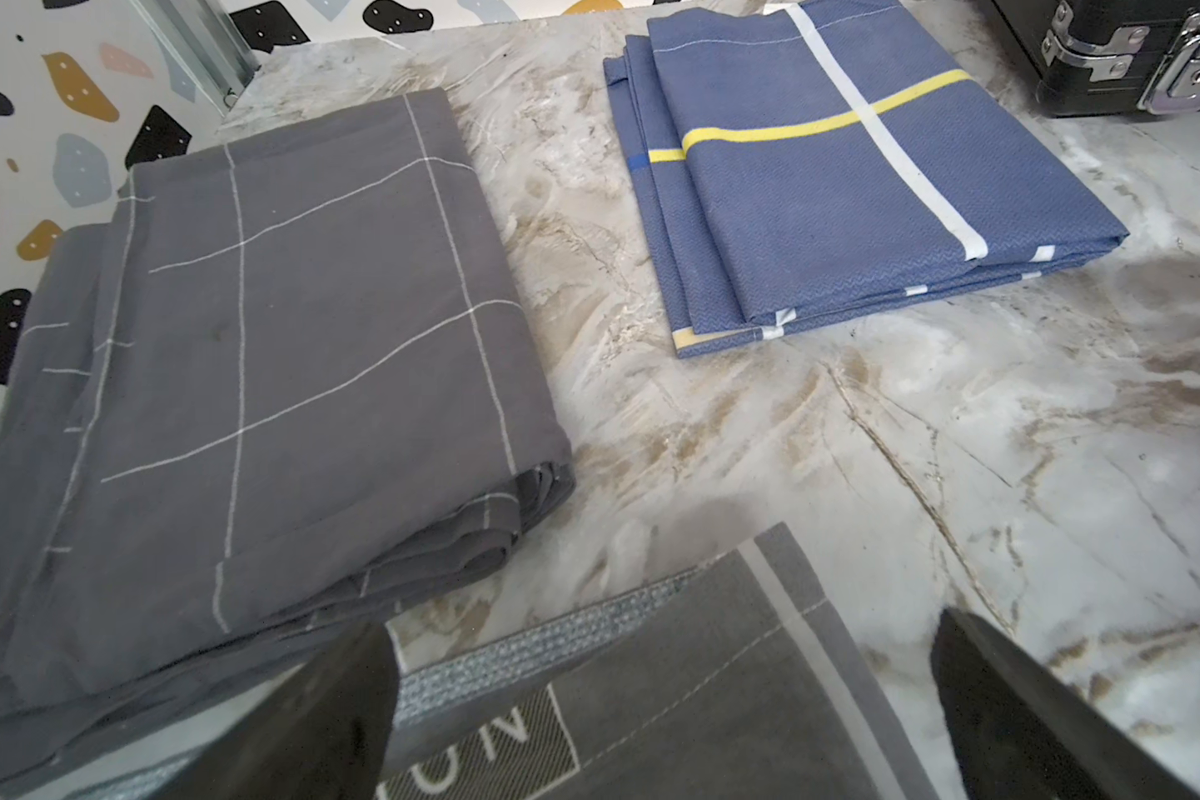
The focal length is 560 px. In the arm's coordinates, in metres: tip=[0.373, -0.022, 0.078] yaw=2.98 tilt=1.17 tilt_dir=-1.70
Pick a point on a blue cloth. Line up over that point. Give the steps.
Blue cloth: at (844, 188)
Spot straight below the gripper: (685, 685)
Gap right in the picture ~ 0.071 m
Gap up in the picture ~ 0.168 m
Picture right, in the arm's axes = (cos(yaw), sin(yaw)) = (cos(2.98), sin(2.98)) = (-0.987, 0.161)
Picture up, in the arm's axes = (-sin(yaw), cos(yaw)) = (-0.161, -0.987)
Move = gap right * picture right + gap up * picture up = 0.071 * (-0.987, 0.161) + 0.168 * (-0.161, -0.987) = (-0.097, -0.154) m
Target = tip + move = (0.373, -0.022) + (-0.097, -0.154) = (0.276, -0.176) m
Length of the move = sqrt((-0.097)**2 + (-0.154)**2) = 0.182 m
Lined up already (within 0.02 m)? 0.182 >= 0.02, so no
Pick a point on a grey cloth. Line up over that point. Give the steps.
Grey cloth: at (278, 452)
Spot straight below the gripper: (685, 685)
Gap right in the picture ~ -0.128 m
Gap up in the picture ~ 0.062 m
Picture right, in the arm's axes = (cos(yaw), sin(yaw)) = (cos(2.98), sin(2.98)) = (-0.987, 0.161)
Picture up, in the arm's axes = (-sin(yaw), cos(yaw)) = (-0.161, -0.987)
Move = gap right * picture right + gap up * picture up = -0.128 * (-0.987, 0.161) + 0.062 * (-0.161, -0.987) = (0.116, -0.082) m
Target = tip + move = (0.373, -0.022) + (0.116, -0.082) = (0.489, -0.104) m
Length of the move = sqrt(0.116**2 + (-0.082)**2) = 0.142 m
Lined up already (within 0.02 m)? 0.142 >= 0.02, so no
